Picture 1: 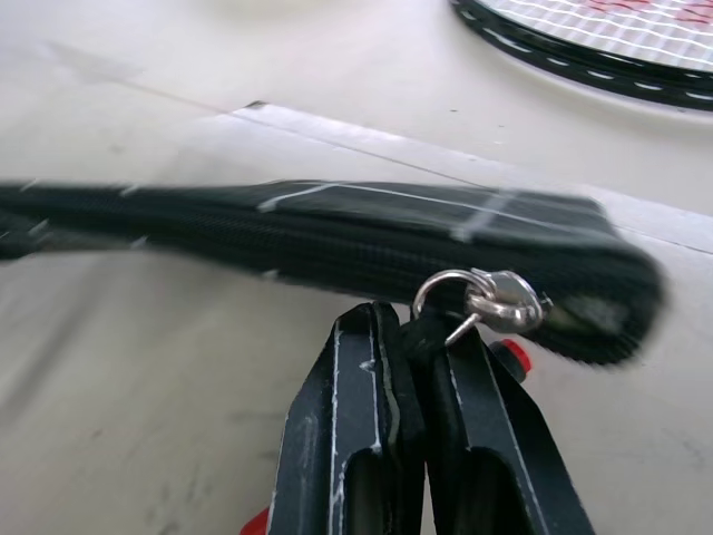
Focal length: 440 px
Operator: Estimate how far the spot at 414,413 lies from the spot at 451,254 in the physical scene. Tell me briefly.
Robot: About 3.1cm.
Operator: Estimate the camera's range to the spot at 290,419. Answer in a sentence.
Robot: Its depth is about 6.3cm.
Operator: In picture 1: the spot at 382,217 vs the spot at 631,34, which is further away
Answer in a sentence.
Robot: That would be the spot at 631,34.
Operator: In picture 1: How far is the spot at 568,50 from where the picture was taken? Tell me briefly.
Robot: About 23.0cm from the camera.
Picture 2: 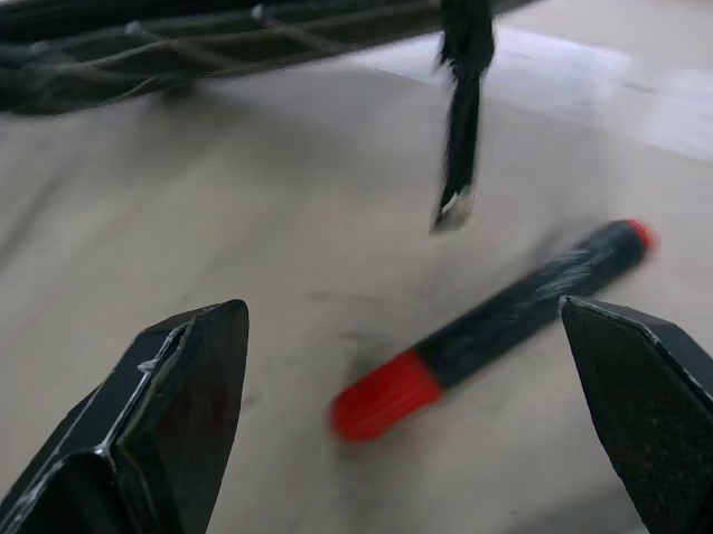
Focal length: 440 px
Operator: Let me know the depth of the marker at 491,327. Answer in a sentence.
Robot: It's about 13.8cm away.
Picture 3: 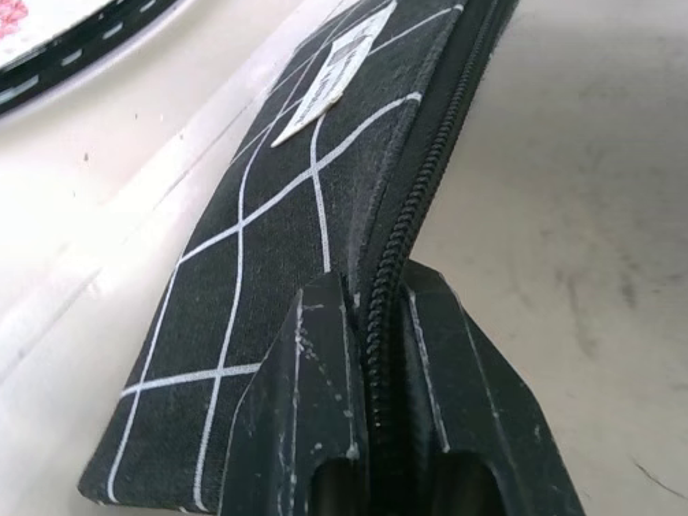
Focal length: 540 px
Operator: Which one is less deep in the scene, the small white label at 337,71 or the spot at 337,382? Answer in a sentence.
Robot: The spot at 337,382 is the nearer one.
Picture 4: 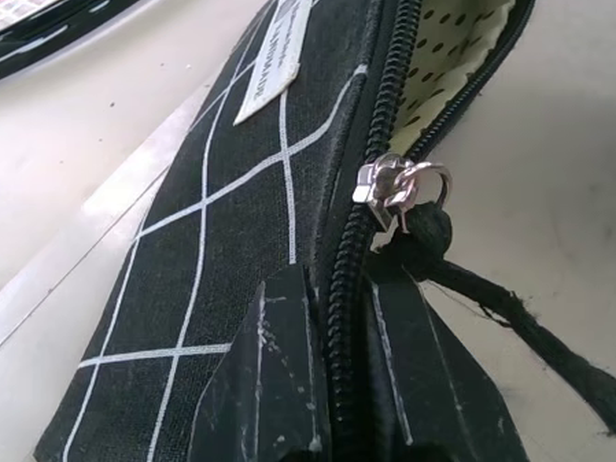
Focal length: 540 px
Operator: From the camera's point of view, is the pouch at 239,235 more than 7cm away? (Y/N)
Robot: Y.
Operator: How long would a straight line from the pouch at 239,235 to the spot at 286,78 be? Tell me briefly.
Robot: Just about 4.5cm.
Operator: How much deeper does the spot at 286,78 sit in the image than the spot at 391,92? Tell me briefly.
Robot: About 5.3cm further away.
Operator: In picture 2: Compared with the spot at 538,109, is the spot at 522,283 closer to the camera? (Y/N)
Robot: Y.
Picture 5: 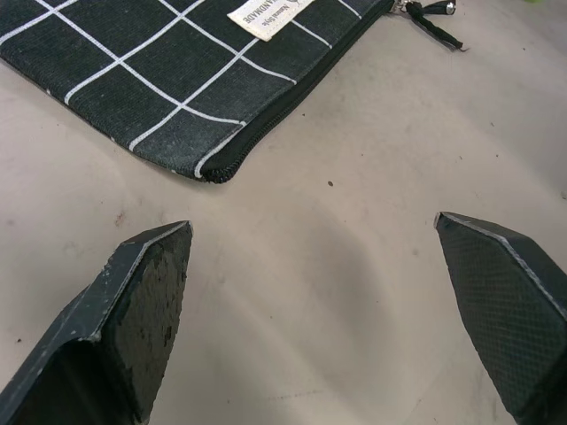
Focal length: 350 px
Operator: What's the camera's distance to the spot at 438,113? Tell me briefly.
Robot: Somewhere near 18.3cm.
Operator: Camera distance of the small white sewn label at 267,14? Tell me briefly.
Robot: 16.5cm, roughly.
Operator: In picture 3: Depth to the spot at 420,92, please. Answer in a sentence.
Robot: I'd estimate 9.7cm.
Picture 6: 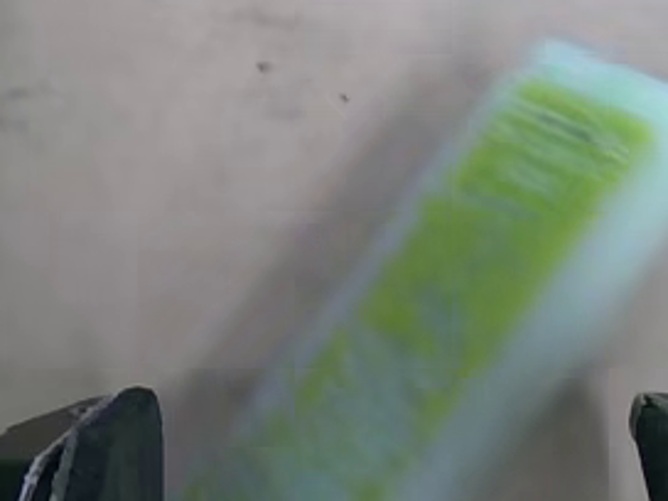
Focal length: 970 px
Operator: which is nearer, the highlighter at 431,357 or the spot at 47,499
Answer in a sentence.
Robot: The spot at 47,499 is closer.
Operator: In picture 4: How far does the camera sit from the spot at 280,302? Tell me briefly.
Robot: About 7.3cm.
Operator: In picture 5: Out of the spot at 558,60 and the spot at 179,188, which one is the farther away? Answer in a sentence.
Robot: That's the spot at 558,60.
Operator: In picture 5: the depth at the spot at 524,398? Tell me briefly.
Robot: Roughly 6.3cm.
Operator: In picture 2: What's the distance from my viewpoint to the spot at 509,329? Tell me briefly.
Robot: Maybe 13.8cm.
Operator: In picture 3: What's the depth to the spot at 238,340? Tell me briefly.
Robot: About 12.3cm.
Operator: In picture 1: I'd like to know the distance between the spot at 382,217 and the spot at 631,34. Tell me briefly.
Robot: Looks like 25.7cm.
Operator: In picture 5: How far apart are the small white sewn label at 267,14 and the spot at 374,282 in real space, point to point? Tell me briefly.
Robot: Straight line: 13.2cm.
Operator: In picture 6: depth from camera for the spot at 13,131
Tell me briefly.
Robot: 12.0cm or so.
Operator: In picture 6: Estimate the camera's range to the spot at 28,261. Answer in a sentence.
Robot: Its depth is about 11.3cm.
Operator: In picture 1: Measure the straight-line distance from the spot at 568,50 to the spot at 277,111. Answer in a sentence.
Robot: The distance is about 16.7cm.
